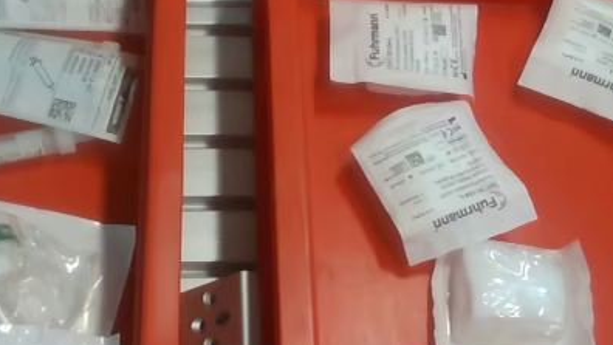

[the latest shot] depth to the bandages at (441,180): 50 cm.
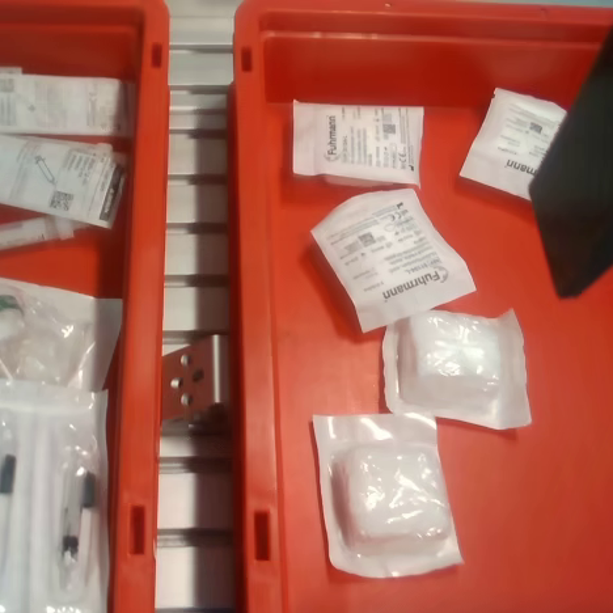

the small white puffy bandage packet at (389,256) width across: 7 cm.
